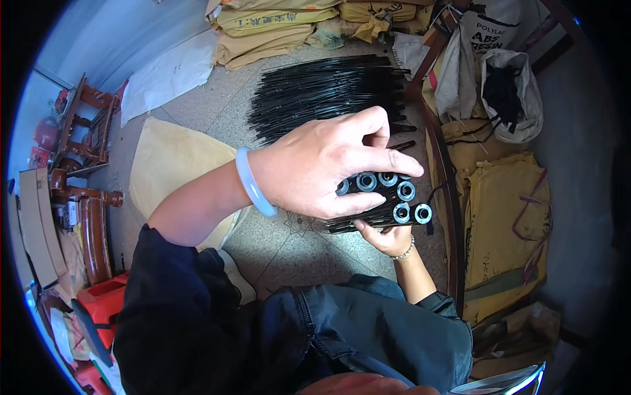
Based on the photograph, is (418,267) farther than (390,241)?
Yes

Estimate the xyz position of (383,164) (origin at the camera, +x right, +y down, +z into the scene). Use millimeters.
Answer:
(49, -21, 148)

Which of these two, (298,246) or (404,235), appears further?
(298,246)

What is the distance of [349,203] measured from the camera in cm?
16.8

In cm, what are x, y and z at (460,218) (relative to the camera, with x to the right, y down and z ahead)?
(47.7, 8.8, 55.7)

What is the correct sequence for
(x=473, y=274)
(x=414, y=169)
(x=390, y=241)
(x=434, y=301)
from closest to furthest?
(x=414, y=169)
(x=390, y=241)
(x=434, y=301)
(x=473, y=274)

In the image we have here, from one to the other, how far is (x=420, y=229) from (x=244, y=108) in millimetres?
885

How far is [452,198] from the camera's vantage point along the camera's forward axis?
1.845 ft

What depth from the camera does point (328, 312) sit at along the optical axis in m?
0.240

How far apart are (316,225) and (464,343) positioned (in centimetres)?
59.8

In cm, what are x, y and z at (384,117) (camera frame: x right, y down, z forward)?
(5.5, -6.3, 15.7)

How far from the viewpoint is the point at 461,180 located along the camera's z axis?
64.1 cm

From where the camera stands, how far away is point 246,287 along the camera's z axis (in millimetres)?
650

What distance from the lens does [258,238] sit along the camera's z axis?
0.715 meters

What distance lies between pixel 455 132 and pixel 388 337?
732 millimetres

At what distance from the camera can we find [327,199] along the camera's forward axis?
15.8cm

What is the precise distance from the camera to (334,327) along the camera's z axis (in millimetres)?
222

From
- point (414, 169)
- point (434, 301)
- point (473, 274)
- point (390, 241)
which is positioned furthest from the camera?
point (473, 274)

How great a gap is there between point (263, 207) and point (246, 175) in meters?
0.031

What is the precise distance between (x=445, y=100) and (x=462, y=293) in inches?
26.70

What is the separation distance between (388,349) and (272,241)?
587mm

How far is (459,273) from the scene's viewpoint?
0.538 m

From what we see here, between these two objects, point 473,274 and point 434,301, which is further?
point 473,274
